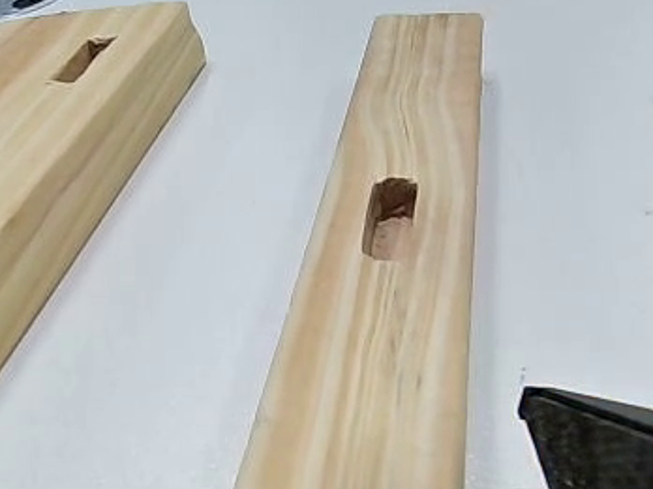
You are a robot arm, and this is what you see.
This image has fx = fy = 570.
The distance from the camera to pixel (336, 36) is 26.6 centimeters.
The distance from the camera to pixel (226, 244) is 16.9 centimeters.
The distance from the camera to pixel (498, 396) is 11.9 centimeters.
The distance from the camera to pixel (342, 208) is 14.2 centimeters.
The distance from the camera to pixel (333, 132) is 20.9 centimeters.
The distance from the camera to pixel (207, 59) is 27.0 centimeters.
